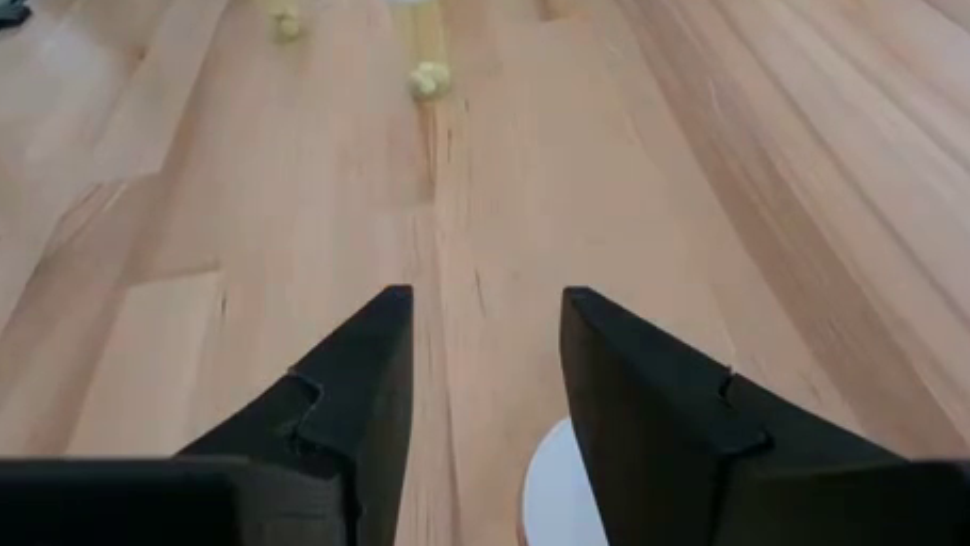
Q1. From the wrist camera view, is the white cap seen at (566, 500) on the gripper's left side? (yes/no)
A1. No.

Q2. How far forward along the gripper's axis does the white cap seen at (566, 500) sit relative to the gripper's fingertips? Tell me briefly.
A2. 5.3 cm forward.

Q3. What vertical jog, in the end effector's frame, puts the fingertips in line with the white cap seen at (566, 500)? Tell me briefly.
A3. Estimate: 9.1 cm down.

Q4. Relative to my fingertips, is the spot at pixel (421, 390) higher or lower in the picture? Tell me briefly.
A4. The spot at pixel (421, 390) is lower in the picture.

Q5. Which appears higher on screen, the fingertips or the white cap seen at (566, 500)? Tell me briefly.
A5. In the photo, the fingertips appear higher than the white cap seen at (566, 500).

